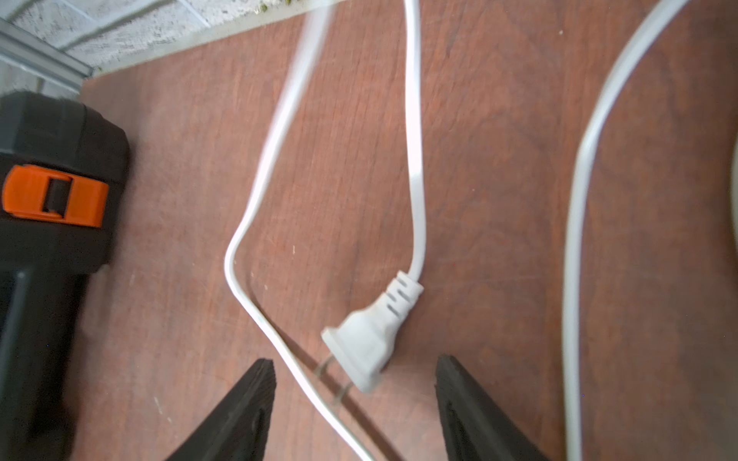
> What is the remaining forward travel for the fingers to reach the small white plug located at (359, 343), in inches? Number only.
0.5
